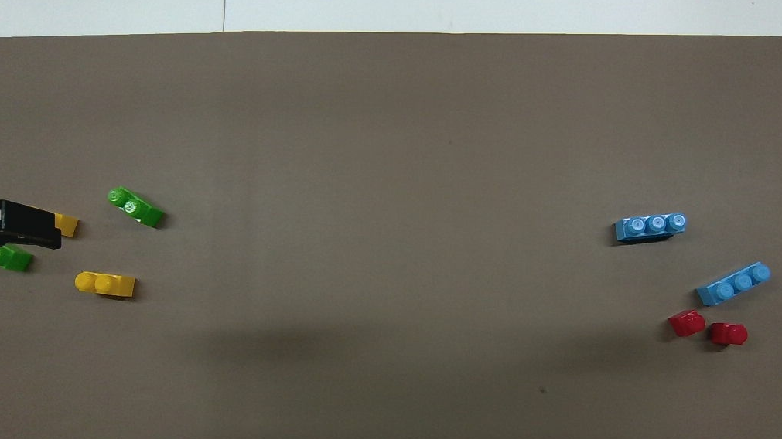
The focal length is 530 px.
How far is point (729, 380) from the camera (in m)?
0.84
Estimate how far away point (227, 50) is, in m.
0.89
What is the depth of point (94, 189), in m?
0.88
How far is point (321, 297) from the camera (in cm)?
85.0
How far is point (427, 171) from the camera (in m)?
0.88
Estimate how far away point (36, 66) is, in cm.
90.6
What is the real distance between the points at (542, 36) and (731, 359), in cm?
61.1
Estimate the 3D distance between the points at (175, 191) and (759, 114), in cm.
97.8
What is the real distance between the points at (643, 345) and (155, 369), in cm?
77.6
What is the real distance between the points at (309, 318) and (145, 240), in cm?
29.3
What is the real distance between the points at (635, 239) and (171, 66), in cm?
82.2
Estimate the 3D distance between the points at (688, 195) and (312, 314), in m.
0.64
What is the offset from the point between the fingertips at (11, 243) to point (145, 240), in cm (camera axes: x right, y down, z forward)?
-3.4, -1.2, 30.4
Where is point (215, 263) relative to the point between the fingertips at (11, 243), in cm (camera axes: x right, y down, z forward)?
8.2, 2.4, 30.0
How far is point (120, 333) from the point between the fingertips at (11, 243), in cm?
33.1
